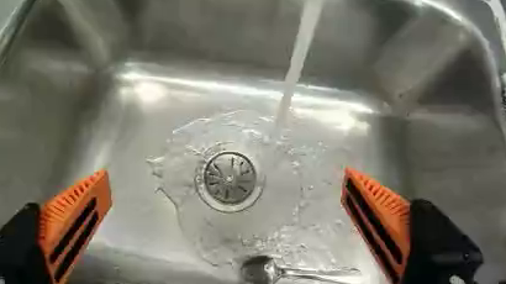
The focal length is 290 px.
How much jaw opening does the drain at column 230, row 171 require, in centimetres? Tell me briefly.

The physical width of the drain at column 230, row 171 comes out to 8.6 centimetres.

